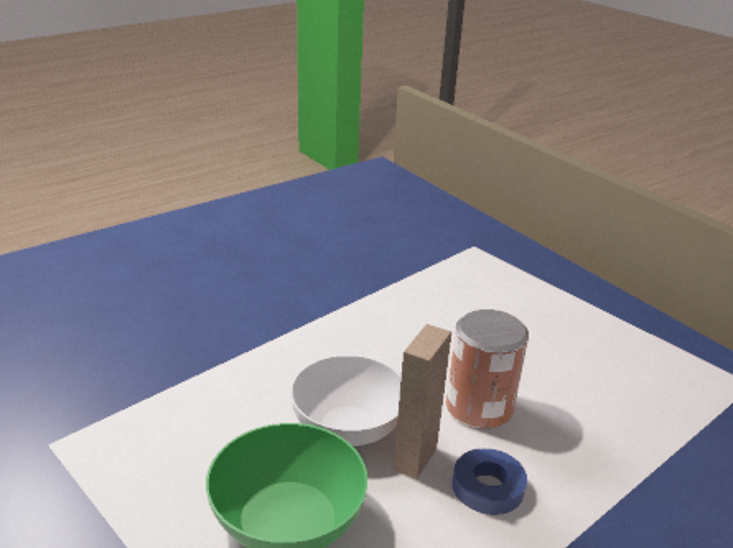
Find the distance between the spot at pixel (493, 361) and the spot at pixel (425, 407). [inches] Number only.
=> 4.0
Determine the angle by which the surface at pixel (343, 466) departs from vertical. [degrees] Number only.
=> 24
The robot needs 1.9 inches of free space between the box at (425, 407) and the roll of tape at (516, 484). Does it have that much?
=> no
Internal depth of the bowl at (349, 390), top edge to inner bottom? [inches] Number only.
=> 1.8
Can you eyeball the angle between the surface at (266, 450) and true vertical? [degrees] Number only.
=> 25
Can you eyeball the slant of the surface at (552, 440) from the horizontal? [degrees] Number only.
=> 0
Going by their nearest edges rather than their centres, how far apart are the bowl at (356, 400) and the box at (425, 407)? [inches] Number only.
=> 0.4
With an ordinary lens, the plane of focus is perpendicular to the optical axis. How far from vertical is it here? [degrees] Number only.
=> 31
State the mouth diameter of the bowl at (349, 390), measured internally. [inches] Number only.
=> 4.6
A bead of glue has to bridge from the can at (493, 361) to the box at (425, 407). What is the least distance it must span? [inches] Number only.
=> 1.8
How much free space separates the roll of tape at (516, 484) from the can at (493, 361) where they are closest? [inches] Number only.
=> 1.8
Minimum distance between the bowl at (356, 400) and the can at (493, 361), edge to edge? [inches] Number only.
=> 2.0
